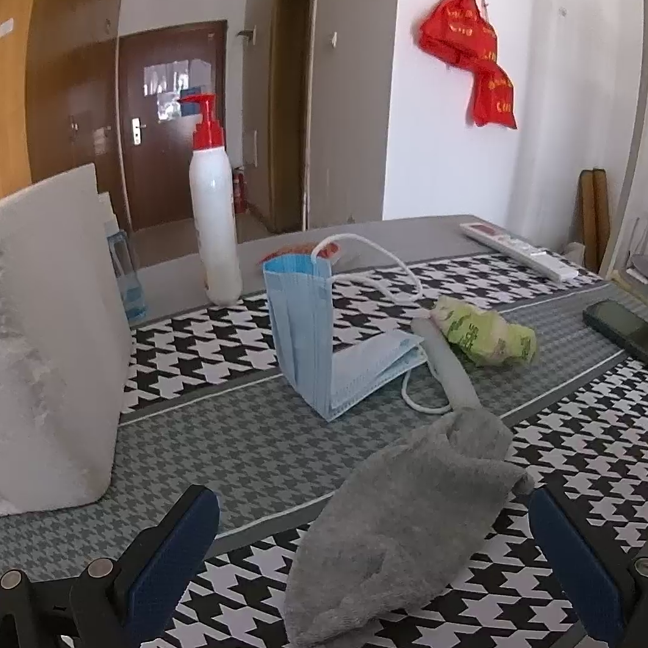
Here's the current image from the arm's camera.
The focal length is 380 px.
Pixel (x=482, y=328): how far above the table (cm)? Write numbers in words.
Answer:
Three centimetres.
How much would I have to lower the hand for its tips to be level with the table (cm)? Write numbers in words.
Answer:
Six centimetres.
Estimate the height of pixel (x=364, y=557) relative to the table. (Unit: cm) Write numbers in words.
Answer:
Two centimetres.
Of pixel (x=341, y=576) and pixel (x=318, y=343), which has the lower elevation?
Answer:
Pixel (x=341, y=576).
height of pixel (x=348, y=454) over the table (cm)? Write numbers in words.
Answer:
Zero centimetres.
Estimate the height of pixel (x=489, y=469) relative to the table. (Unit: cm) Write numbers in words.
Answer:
Three centimetres.
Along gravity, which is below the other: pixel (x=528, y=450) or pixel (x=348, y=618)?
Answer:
Pixel (x=528, y=450).
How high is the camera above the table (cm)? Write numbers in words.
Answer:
Seventeen centimetres.
